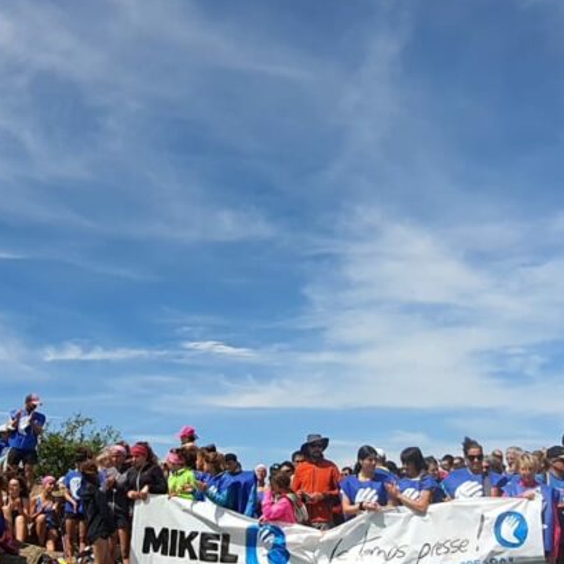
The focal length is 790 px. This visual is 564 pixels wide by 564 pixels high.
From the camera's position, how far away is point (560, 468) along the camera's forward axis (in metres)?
10.4

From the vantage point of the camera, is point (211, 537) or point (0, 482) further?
point (0, 482)

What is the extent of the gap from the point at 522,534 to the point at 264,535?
11.5 feet

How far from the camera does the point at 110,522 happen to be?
11.2 metres

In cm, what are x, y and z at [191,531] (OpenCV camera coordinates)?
(-130, 361, 1129)

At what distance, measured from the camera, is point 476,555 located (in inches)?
387

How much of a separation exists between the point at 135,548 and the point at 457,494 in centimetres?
469

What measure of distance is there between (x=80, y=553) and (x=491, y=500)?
6.68 m

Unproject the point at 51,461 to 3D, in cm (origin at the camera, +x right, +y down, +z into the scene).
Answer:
(-764, 597, 2617)

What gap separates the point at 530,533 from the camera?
971cm

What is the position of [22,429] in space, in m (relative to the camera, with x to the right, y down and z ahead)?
(-4.97, 2.84, 15.14)

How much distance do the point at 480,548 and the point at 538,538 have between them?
0.73 metres

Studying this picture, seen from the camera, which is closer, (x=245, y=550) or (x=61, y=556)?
(x=245, y=550)

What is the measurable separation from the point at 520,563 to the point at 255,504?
393 centimetres

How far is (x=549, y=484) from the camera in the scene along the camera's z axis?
10.2 metres

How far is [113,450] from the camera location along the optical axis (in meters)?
12.0

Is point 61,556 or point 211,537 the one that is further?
point 61,556

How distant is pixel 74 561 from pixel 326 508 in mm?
4259

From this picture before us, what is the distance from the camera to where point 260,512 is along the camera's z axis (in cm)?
1200

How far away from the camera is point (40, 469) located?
2534cm

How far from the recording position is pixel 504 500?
9977 mm
